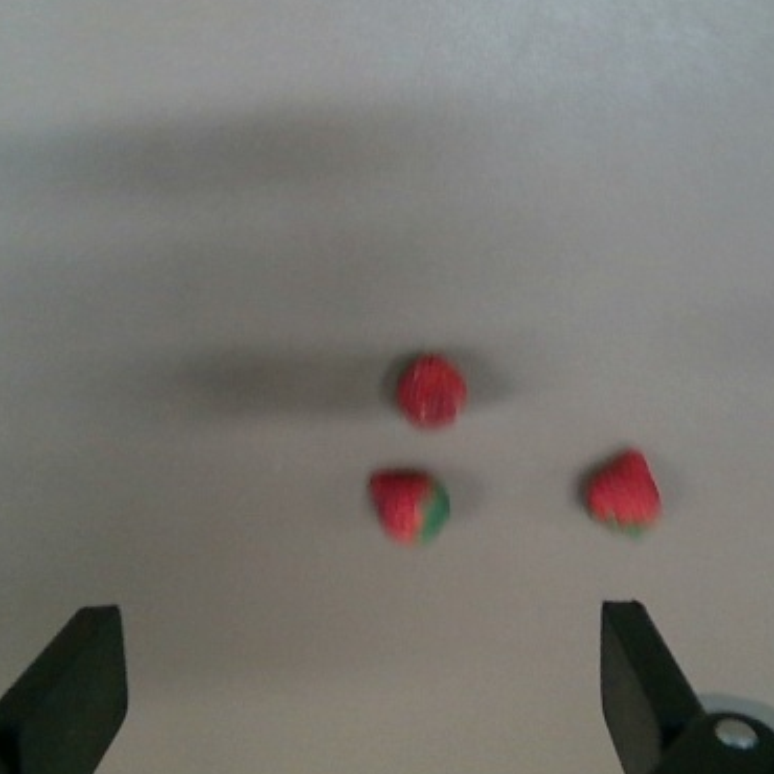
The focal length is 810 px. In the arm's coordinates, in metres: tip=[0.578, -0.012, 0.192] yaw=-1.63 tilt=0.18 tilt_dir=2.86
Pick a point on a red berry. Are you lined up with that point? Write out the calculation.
Red berry: pixel (434, 392)
Spot straight below the gripper: (405, 331)
Gap right in the picture ≈ 0.013 m
Gap up in the picture ≈ -0.021 m
Picture right, in the arm's axes = (cos(yaw), sin(yaw)) = (cos(-1.63), sin(-1.63)) = (-0.059, -0.998)
Picture up, in the arm's axes = (-sin(yaw), cos(yaw)) = (0.998, -0.059)
Move = gap right * picture right + gap up * picture up = 0.013 * (-0.059, -0.998) + (-0.021) * (0.998, -0.059) = (-0.022, -0.012) m
New position = tip + move = (0.578, -0.012) + (-0.022, -0.012) = (0.556, -0.024) m
Distance to move = sqrt((-0.022)^2 + (-0.012)^2) = 0.025 m
Lined up (within 0.02 m)? 0.025 >= 0.02, so no
